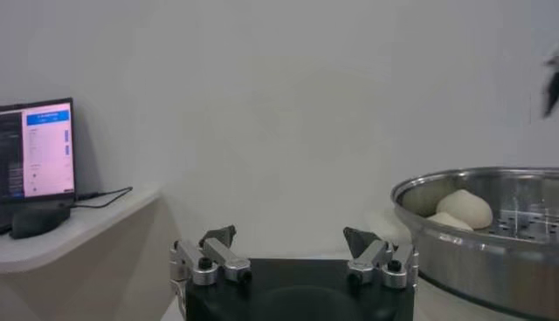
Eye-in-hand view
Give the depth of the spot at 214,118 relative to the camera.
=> approx. 69.7 cm
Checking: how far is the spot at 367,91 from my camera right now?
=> approx. 65.2 cm
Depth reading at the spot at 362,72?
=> approx. 64.7 cm
